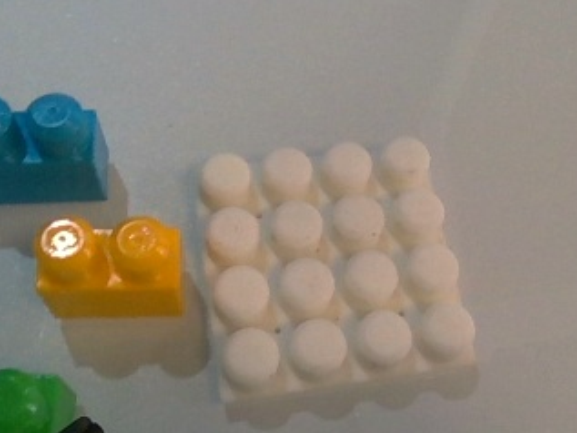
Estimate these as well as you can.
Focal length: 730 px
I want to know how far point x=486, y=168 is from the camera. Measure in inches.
16.6 in
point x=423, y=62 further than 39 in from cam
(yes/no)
no
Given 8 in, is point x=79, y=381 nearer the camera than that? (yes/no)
no
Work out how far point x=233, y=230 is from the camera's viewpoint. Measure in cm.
35.8 cm
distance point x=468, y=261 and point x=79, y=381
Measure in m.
0.211 m
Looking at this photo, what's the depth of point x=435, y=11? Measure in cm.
48.1 cm
